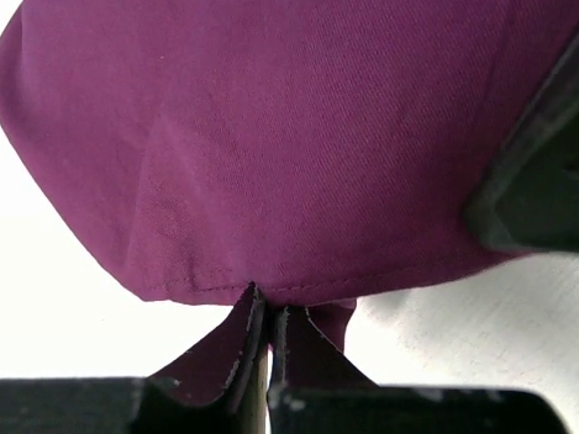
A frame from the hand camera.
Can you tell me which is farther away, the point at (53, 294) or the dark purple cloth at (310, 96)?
Farther: the point at (53, 294)
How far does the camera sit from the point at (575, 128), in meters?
The depth is 0.078m.
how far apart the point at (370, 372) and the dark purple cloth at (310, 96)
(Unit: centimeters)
Straight line: 14.6cm.
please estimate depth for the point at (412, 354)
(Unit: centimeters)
Maybe 21.3cm.
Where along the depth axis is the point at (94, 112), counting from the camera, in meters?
That's 0.193m.
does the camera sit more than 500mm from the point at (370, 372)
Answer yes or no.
no
